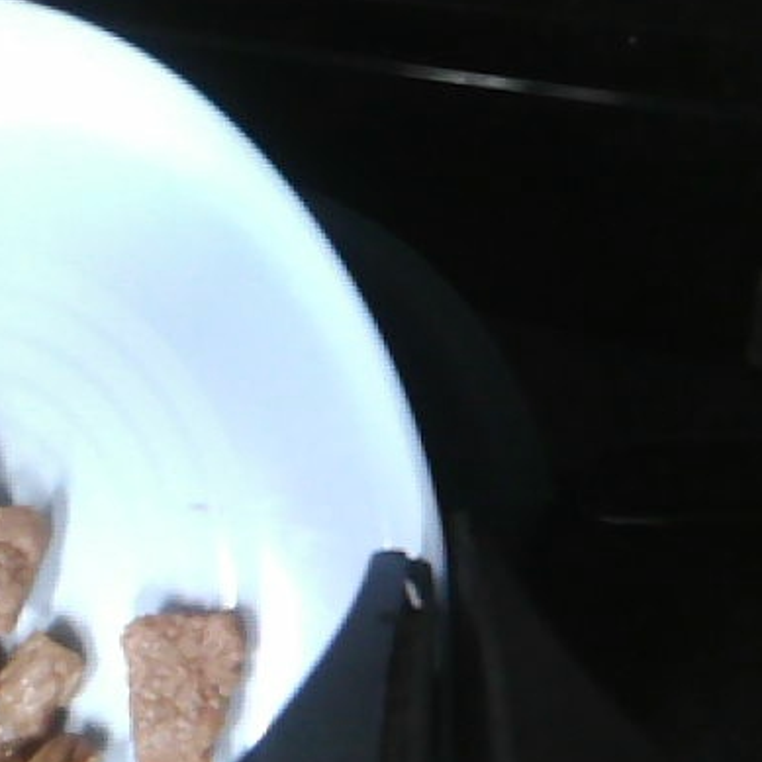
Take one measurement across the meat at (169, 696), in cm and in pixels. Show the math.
Actual size ~ 1.5 cm
Opposite edges: (132, 698), (232, 694)
Apparent size = sqrt((232 - 132)**2 + (698 - 694)**2) = 100 px
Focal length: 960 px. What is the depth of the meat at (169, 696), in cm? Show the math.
Depth = focal length * actual size / apparent size = 960 * 1.5 / 100 = 14.4 cm
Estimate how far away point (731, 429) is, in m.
0.139
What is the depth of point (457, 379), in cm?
15.3
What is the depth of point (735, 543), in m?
0.137
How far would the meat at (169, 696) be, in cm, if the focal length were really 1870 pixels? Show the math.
Depth = focal length * actual size / apparent size = 1870 * 1.5 / 100 = 28.1 cm
